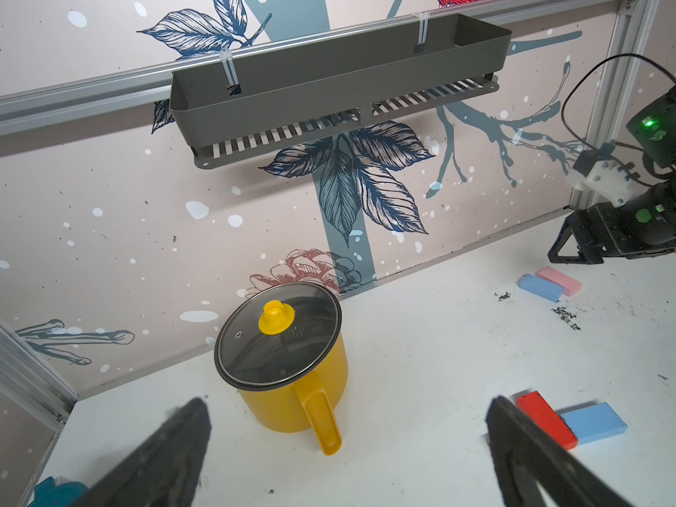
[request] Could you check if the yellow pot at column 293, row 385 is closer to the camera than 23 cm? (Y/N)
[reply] N
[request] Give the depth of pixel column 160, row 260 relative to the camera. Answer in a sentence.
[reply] In this image, the depth of pixel column 160, row 260 is roughly 49.7 cm.
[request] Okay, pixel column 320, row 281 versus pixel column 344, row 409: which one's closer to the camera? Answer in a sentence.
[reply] Of pixel column 320, row 281 and pixel column 344, row 409, the camera is closer to pixel column 344, row 409.
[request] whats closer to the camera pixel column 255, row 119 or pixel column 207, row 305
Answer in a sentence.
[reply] Of pixel column 255, row 119 and pixel column 207, row 305, nearest the camera position is pixel column 255, row 119.
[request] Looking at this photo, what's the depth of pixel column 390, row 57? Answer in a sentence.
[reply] Seen from the camera, pixel column 390, row 57 lies at a depth of 40.9 cm.
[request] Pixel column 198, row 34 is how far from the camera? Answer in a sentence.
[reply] The camera is separated from pixel column 198, row 34 by 38.1 cm.
